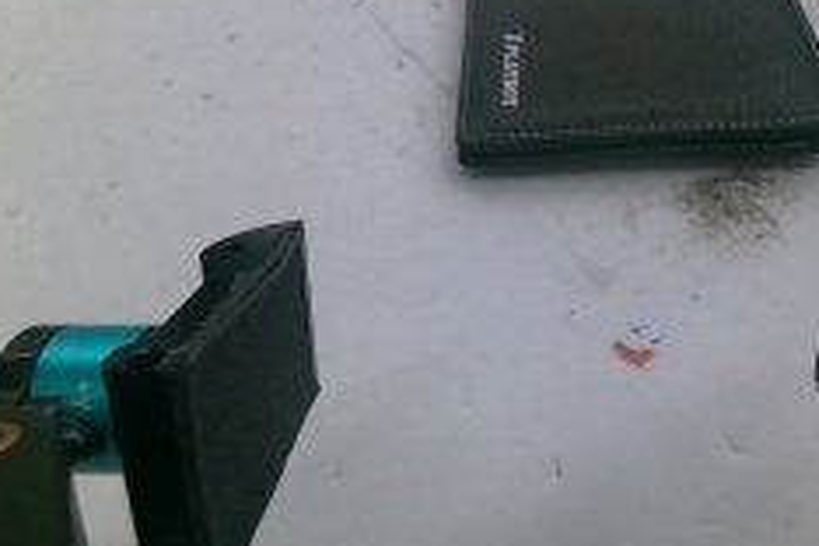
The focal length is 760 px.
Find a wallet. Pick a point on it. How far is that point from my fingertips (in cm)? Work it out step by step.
Where the fingertips would meet: at (569, 305), depth ≈ 11.2 cm
Wallet: at (645, 33), depth ≈ 21.2 cm
Forward = object depth - fingertip depth = 21.2 - 11.2 = 10.0 cm
Right of the fingertips ≈ 3.1 cm
Down from the fingertips ≈ -7.0 cm
Total distance = √(forward² + right² + down²) = √(10.0² + 3.1² + (-7.0)²) = 12.6 cm
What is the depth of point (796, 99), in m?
0.191
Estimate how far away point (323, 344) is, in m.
0.169
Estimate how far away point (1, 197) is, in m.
0.205
